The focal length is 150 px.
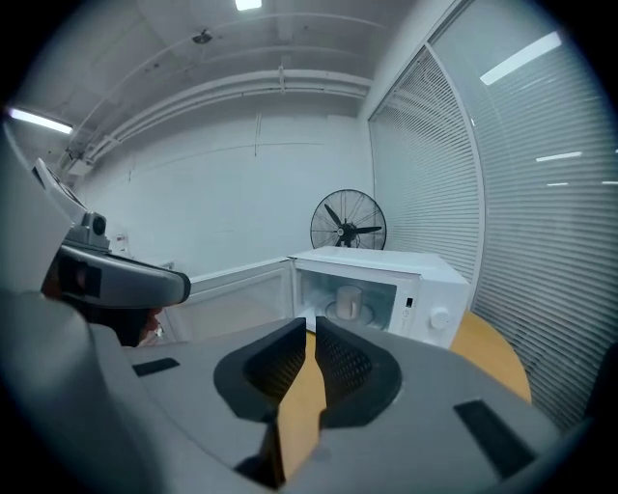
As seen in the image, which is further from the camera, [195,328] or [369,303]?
[369,303]

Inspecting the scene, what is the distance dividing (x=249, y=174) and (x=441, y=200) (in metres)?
1.87

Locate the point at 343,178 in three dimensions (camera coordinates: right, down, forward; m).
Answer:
(0.393, -0.804, 1.627)

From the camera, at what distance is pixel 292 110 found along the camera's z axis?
5.066ft

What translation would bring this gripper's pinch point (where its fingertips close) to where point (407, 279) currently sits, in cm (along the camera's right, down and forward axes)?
(21.1, 1.6, 16.2)

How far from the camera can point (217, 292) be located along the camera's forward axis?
0.841 ft

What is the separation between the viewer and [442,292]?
207mm

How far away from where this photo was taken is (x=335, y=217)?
1348mm

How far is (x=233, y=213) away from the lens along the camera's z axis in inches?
63.60

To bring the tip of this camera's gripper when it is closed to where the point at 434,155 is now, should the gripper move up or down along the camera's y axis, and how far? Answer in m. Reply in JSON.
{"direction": "up", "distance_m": 0.612}

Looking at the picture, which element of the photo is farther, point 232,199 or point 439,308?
point 232,199

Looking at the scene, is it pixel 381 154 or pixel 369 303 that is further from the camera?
pixel 381 154

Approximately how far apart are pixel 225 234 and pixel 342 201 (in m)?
1.40

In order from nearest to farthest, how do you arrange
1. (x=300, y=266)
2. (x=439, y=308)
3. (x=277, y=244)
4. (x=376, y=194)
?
1. (x=439, y=308)
2. (x=300, y=266)
3. (x=376, y=194)
4. (x=277, y=244)

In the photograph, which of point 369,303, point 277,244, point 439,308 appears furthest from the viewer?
point 277,244

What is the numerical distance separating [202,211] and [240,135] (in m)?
1.11

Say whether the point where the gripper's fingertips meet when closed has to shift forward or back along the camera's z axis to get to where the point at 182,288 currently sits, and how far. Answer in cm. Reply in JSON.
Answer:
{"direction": "back", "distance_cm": 1.9}

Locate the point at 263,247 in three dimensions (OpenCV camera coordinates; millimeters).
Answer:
(-553, 14, 1666)

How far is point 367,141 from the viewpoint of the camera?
4.699 feet

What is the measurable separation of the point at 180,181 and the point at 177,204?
0.32m

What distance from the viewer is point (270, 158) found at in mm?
1587

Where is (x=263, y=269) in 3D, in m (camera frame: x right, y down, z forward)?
(-0.115, 0.057, 0.345)

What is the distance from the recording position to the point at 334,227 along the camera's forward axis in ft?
4.55

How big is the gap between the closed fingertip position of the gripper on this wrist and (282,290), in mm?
316

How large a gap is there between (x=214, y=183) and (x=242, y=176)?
38.8 cm

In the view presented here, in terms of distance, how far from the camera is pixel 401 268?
0.28 m

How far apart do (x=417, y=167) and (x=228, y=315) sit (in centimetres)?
128.6
